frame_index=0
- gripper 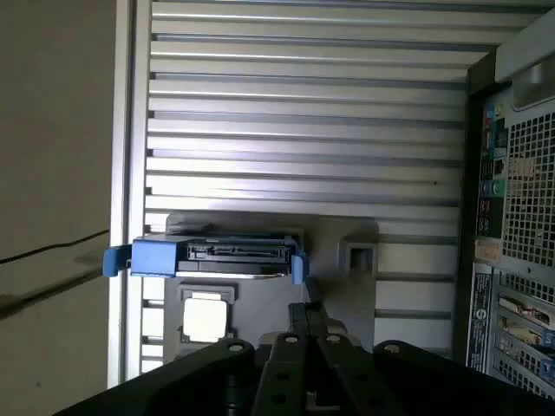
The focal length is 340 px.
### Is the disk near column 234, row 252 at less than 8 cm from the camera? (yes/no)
No

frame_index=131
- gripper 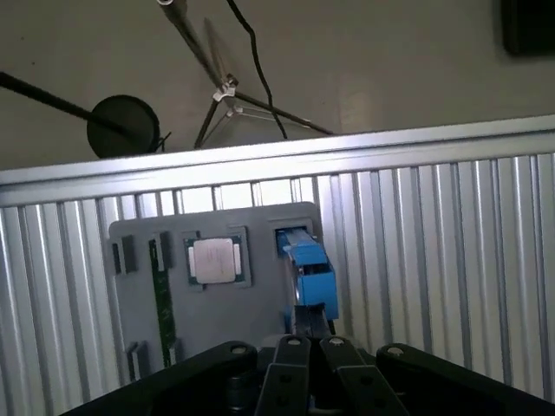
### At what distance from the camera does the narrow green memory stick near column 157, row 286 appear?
~31.3 cm

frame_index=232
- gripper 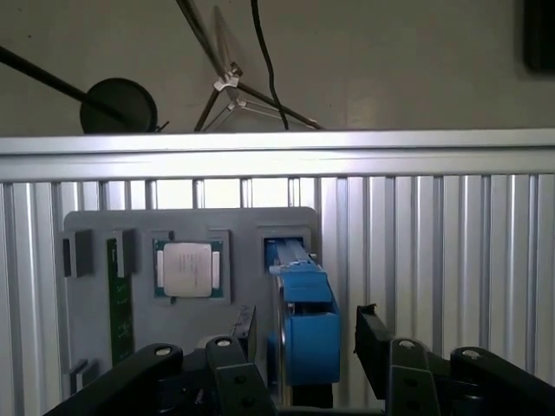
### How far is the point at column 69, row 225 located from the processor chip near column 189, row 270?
~10.5 cm

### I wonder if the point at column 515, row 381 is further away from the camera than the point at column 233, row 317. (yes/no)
No

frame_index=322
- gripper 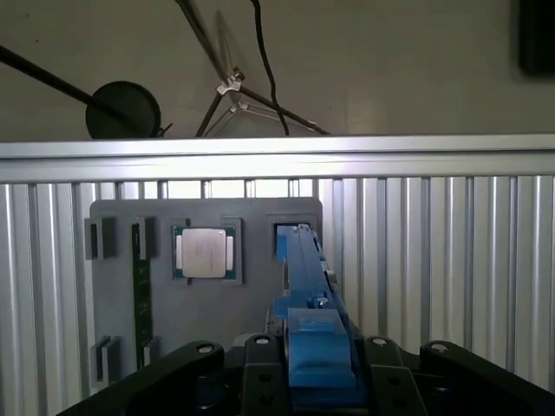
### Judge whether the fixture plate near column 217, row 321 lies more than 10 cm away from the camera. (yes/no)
Yes

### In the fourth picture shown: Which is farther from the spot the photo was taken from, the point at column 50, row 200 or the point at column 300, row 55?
The point at column 300, row 55

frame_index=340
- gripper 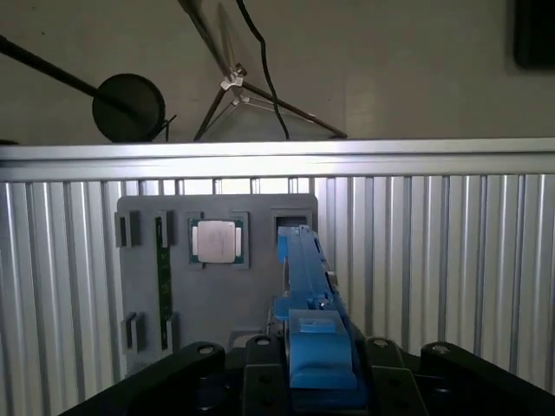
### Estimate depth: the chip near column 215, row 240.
~33.7 cm

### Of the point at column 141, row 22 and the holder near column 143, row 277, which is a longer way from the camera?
The point at column 141, row 22

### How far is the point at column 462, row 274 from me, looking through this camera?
~36.2 cm

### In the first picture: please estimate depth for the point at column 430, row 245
~34.8 cm

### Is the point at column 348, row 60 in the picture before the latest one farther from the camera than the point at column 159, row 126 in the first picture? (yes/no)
Yes

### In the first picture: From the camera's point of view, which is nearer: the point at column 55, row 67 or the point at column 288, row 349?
The point at column 288, row 349

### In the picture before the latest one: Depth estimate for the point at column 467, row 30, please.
~110.3 cm

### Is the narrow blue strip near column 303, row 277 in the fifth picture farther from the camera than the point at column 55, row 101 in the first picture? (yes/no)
No

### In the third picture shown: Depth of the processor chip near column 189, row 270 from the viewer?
~26.1 cm

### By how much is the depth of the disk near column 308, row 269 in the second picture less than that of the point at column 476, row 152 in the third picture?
10.3 cm

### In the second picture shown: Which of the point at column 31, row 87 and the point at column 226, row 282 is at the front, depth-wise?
The point at column 226, row 282

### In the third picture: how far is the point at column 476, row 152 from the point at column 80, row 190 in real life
~33.1 cm

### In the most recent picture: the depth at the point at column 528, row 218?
~35.6 cm

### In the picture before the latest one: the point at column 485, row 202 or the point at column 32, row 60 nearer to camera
The point at column 485, row 202

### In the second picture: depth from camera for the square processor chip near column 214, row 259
~32.0 cm

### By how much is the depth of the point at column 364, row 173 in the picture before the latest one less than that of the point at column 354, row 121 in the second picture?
83.0 cm

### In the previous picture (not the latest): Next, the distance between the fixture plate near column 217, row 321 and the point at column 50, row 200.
~18.9 cm

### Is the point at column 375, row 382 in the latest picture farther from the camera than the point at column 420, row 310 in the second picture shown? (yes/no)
No

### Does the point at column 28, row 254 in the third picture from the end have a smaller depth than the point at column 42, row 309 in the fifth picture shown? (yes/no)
Yes

